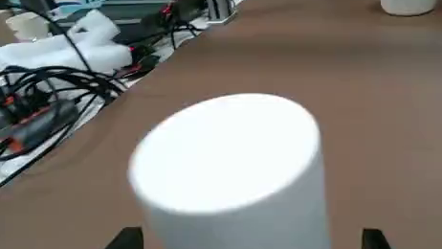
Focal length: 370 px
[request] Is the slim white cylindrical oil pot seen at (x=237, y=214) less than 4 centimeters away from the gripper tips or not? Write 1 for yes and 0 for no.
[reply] 0
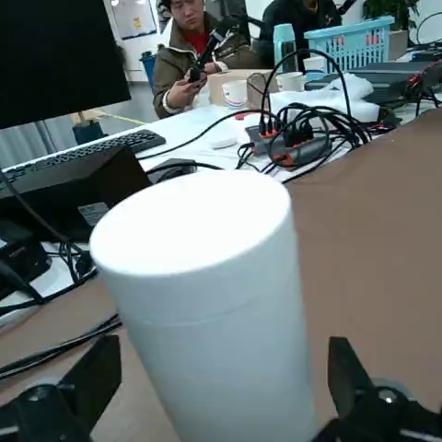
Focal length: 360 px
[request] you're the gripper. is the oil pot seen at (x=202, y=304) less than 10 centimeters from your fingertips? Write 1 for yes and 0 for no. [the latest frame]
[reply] 1
